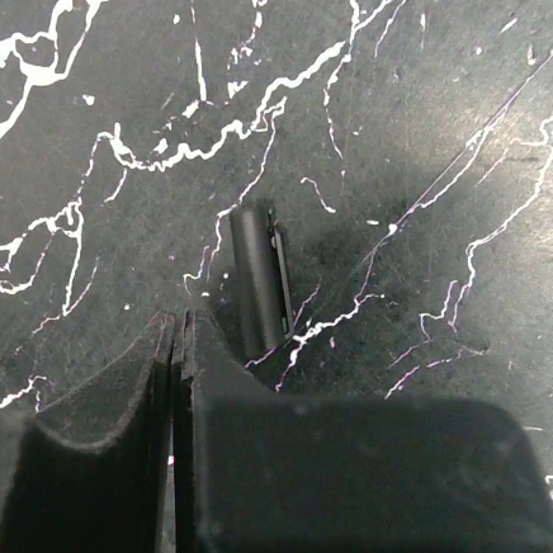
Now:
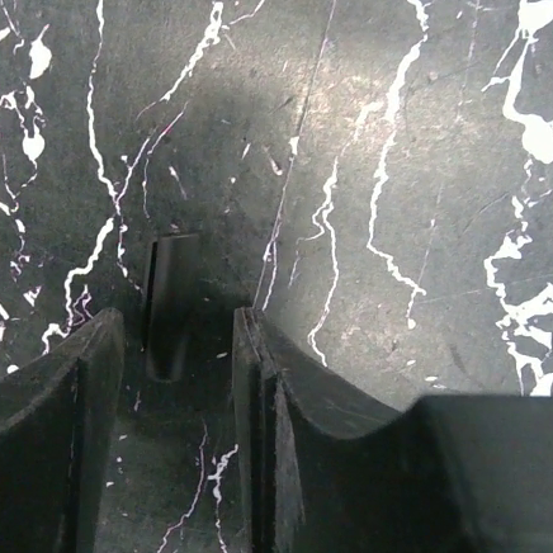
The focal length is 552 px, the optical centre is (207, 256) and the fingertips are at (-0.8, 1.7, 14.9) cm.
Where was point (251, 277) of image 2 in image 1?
[441, 157]
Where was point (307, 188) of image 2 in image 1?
out of view
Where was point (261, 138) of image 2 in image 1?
[531, 19]
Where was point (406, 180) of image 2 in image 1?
out of view
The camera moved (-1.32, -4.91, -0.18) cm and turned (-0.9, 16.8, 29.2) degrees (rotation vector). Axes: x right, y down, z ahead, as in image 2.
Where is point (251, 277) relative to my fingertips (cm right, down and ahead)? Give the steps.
Same point in image 1: (441, 157)
Lens distortion: small
Corrected for the turn = (441, 157) rotated by (0.9, -16.8, -29.2) degrees = (200, 98)
Parallax in y = 98 - 277 = -179 px
Pixels from centre = 98 - 256 = -158 px
Depth = (focal length * move down - pixels from centre * move ahead) / parallax = (552 * (-4.91) - (-158) * (-0.18)) / (-179) = (-2710.32 - 28.44) / (-179) = -2738.76 / (-179) = 15.3 cm
Right of the camera = (x - centre x) * depth / focal length = (251 - 207) * 15.3 / 552 = 1.2 cm
Down from the camera = (y - centre y) * depth / focal length = (277 - 256) * 15.3 / 552 = 0.6 cm
From the fingertips = (right, down, depth) - fingertips = (1.2, 0.6, 15.3) - (-0.8, 1.7, 14.9) = (2.0, -1.1, 0.4) cm
Would the fingertips close on that exact spot? maybe
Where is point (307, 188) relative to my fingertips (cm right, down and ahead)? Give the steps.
Same point in image 1: out of view, so can't triangulate
Depth: about 14.5 cm
Right of the camera = (x - centre x) * depth / focal length = (307 - 207) * 14.5 / 552 = 2.6 cm
Down from the camera = (y - centre y) * depth / focal length = (188 - 256) * 14.5 / 552 = -1.8 cm
From the fingertips = (right, down, depth) - fingertips = (2.6, -1.8, 14.5) - (-0.8, 1.7, 14.9) = (3.4, -3.5, -0.4) cm
Would the fingertips close on that exact spot? no
